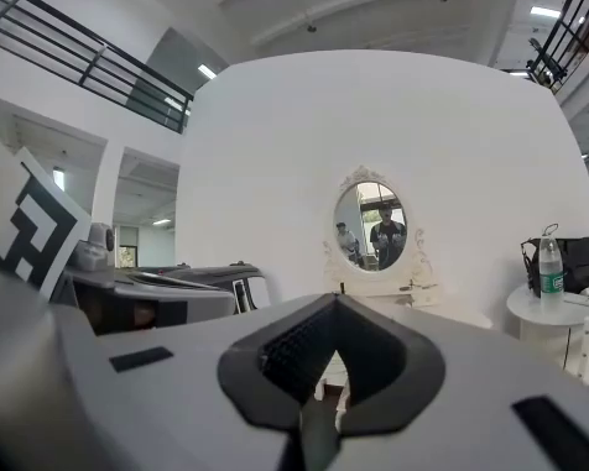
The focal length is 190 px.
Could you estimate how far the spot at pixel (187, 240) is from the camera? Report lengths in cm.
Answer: The spot at pixel (187, 240) sits 205.7 cm from the camera.
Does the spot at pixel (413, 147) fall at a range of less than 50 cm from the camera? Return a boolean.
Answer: False
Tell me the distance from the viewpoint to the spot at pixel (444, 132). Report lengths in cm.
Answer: Measured from the camera, the spot at pixel (444, 132) is 81.0 cm away.
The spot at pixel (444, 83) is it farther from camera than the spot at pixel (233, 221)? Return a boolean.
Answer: False
